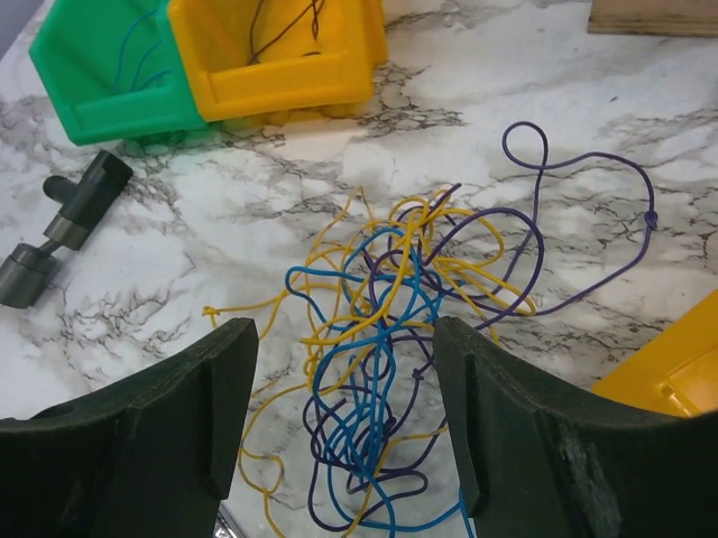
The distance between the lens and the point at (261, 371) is twenty-four centimetres.
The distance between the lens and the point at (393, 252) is twenty-three centimetres.
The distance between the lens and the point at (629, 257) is twenty-one centimetres.
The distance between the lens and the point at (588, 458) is five centimetres.
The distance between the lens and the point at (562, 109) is twenty-five centimetres.
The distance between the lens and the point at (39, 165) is thirty-nine centimetres.
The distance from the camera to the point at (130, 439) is seven centimetres.
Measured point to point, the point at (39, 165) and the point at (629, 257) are forty-six centimetres apart.
